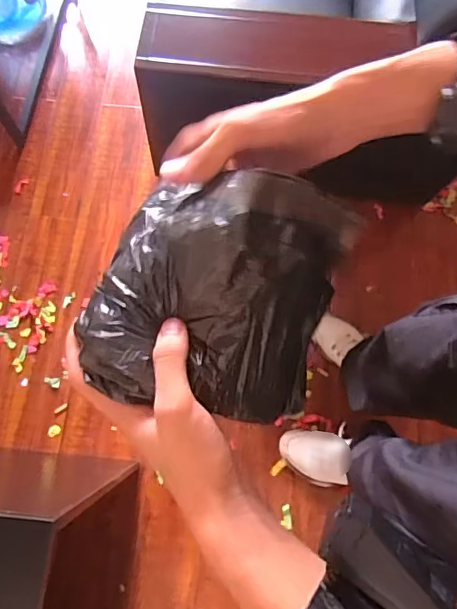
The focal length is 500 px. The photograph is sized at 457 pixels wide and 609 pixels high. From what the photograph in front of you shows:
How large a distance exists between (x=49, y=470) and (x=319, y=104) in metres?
1.103

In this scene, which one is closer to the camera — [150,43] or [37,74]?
[150,43]

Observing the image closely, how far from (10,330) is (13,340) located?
0.101 ft

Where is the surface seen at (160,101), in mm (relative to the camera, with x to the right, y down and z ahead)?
(-157, -470, 1097)

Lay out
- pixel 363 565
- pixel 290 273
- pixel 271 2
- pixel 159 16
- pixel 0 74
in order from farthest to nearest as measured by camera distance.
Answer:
pixel 0 74 → pixel 271 2 → pixel 159 16 → pixel 290 273 → pixel 363 565

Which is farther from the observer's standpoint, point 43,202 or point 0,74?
point 0,74

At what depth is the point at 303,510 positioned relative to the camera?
4.307 ft

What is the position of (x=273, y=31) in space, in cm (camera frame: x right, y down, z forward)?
(9.8, -58.8, 101.1)

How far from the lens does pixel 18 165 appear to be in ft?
4.831

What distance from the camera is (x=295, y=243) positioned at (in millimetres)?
305

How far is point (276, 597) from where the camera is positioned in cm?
28.6

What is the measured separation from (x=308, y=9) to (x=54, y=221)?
91.9cm

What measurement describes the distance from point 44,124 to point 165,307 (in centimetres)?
142.4

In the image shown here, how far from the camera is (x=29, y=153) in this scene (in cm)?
148.6

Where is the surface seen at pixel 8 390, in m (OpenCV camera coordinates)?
(-0.584, 0.222, 1.337)

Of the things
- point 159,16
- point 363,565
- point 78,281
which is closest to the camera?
point 363,565

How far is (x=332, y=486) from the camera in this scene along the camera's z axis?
1.328 m

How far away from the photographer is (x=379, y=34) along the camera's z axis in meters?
1.021

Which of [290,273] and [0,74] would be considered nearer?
[290,273]

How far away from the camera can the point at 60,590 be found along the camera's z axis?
1.209 metres

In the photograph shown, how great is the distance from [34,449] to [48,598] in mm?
316

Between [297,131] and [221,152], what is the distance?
0.052m

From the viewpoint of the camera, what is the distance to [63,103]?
1517 millimetres
